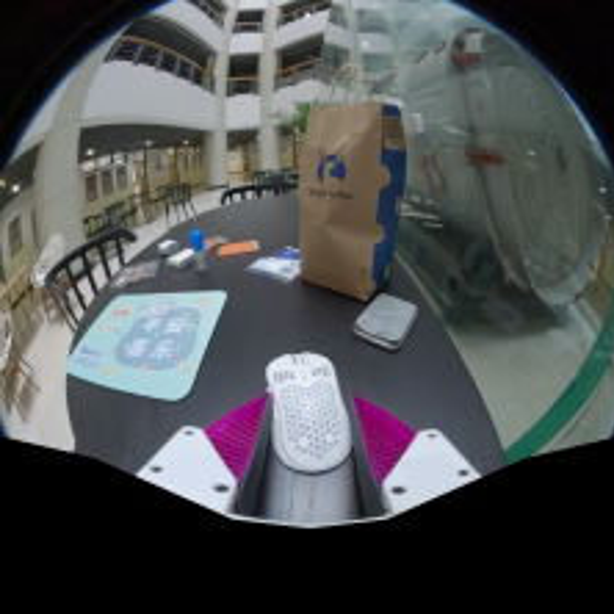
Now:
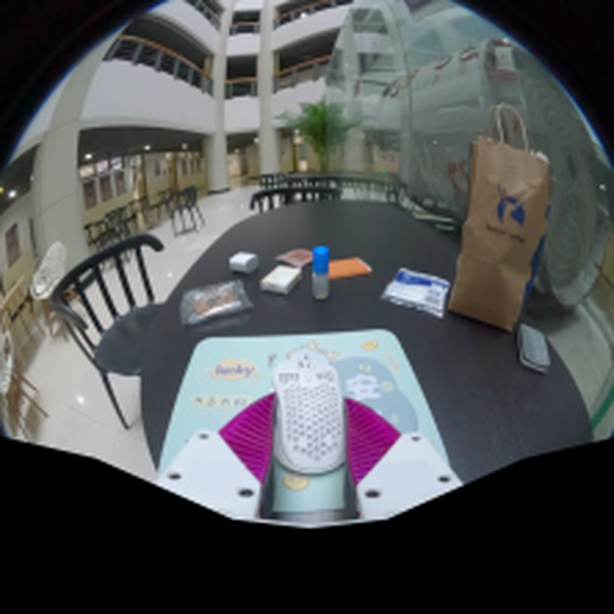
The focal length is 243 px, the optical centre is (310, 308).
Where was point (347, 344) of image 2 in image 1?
[189, 299]
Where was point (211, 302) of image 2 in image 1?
[132, 274]
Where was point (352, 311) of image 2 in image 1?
[212, 278]
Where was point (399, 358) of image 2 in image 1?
[215, 309]
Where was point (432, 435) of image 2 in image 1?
[194, 364]
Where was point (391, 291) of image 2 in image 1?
[257, 264]
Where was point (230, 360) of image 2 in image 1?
[123, 307]
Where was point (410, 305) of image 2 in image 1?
[266, 275]
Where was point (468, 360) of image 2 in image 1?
[278, 318]
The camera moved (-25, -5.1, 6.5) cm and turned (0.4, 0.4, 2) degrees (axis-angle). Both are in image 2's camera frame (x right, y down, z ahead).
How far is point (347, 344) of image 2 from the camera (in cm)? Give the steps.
Same point in image 1: (189, 299)
Lens distortion: too large to triangulate
Depth by eye ~ 30.0 cm
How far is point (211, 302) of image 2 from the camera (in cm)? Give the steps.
Same point in image 1: (132, 274)
Lens distortion: too large to triangulate
Depth by eye ~ 37.1 cm
